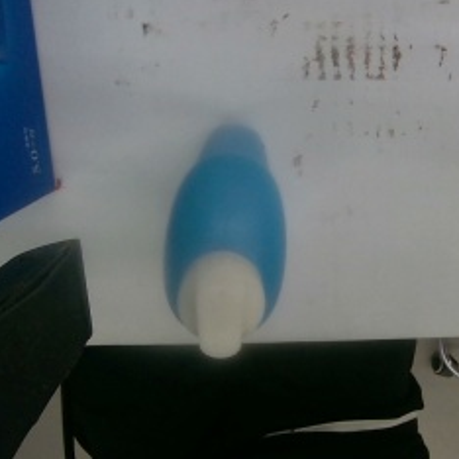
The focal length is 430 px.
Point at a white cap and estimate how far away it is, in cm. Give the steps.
Position in the image: (220, 293)
Edge pixels: (195, 333), (250, 261)
Size in pixels = √((250 − 195)² + (333 − 261)²) = 91 px
Real size ≈ 3.4 cm
Depth = focal length × real size ÷ size in pixels = 430 × 3.4 ÷ 91 = 16.1 cm
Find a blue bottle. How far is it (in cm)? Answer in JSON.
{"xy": [226, 228], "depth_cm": 17.2}
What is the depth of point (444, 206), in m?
0.35
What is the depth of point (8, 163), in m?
0.26
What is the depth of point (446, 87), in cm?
31.9
